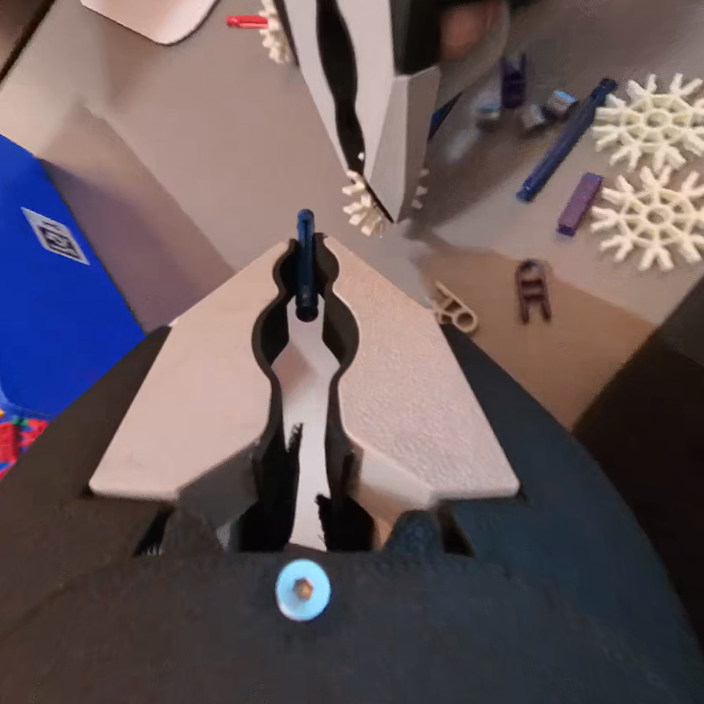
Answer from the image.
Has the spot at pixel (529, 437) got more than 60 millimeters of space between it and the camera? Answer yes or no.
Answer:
Yes.
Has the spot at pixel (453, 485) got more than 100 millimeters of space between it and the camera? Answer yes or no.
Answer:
No.
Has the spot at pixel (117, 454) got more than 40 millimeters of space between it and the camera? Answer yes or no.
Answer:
Yes.
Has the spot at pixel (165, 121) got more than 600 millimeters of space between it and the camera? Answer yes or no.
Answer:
No.
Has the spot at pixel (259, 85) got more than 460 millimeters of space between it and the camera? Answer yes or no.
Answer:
No.
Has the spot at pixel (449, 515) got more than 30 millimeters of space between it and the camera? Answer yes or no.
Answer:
Yes.
